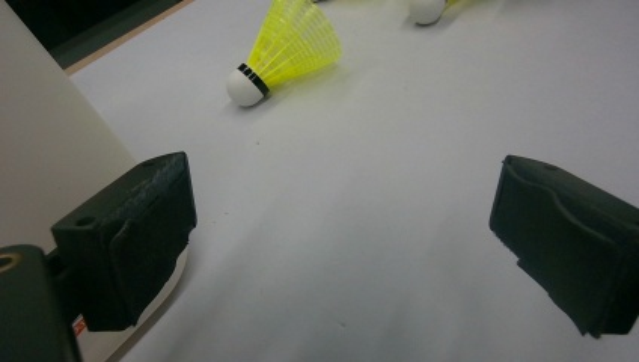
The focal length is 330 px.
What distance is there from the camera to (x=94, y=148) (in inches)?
4.46

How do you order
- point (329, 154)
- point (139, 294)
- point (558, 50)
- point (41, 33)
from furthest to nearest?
point (41, 33) > point (558, 50) > point (329, 154) > point (139, 294)

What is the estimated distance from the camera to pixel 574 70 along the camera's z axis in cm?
19.5

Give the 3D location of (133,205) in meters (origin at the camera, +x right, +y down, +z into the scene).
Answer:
(-0.039, 0.005, 0.069)

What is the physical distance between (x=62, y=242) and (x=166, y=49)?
1.144 ft

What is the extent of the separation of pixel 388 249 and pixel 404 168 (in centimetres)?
4.9

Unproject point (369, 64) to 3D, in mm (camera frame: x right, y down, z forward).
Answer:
(40, -88, 247)

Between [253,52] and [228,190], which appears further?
[253,52]

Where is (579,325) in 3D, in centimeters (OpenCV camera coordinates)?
(5.4, 3.0, 6.7)

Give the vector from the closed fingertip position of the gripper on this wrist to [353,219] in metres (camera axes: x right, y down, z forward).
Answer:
(0.006, 0.012, 0.044)

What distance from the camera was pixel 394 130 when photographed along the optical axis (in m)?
0.192

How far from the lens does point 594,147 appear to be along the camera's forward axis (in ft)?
0.510

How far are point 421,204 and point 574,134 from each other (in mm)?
88

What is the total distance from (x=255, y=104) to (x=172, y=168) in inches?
6.46

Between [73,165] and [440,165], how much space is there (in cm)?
15.6

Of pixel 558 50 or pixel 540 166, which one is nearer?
pixel 540 166

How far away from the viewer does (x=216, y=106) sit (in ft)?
0.822

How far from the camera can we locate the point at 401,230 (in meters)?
0.147

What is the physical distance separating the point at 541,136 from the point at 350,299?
0.129 metres

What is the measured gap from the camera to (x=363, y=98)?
218 millimetres

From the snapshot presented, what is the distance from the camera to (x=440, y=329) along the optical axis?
116mm

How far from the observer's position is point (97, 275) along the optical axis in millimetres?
62

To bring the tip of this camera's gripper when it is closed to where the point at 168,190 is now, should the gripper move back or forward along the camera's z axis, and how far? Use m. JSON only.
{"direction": "back", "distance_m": 0.032}

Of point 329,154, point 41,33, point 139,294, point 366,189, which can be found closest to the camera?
point 139,294

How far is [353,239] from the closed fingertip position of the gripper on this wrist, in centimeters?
4.2

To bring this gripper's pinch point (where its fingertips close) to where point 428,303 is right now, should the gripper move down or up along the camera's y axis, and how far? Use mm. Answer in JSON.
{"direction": "down", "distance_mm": 40}

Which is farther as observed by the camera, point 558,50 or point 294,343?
point 558,50
